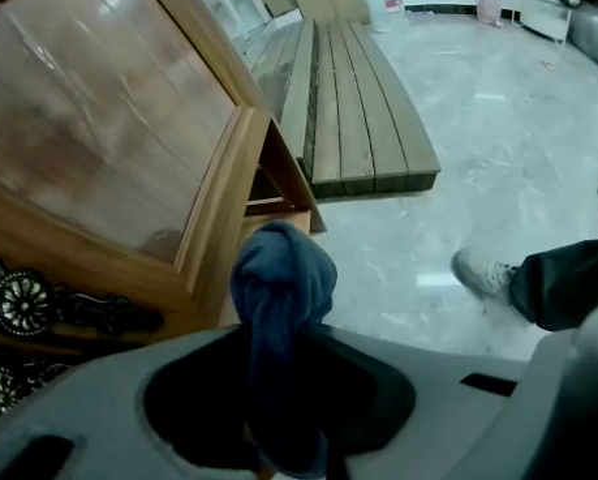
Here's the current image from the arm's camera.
Which is nearer in depth, the cloth located at <283, 288> or the spot at <340, 145>?
Answer:
cloth located at <283, 288>
Estimate depth: the spot at <349, 148>. Use mm. Number only.
Answer:
542
What's the depth to the spot at <168, 270>? Use mm. Number only.
Answer:
111
Which has more distance from the camera: the spot at <282, 106> or the spot at <390, 161>?
Answer:
spot at <282, 106>
How far is the spot at <340, 145> from the cloth located at <283, 288>? Use mm. Number only.
Answer:
567
Estimate the camera's range to the spot at <447, 296>. Use mm. Number only.
Answer:
417
Straight-line distance, the spot at <349, 148> to the spot at <447, 296>? Use mm. Number only.
Answer:
470
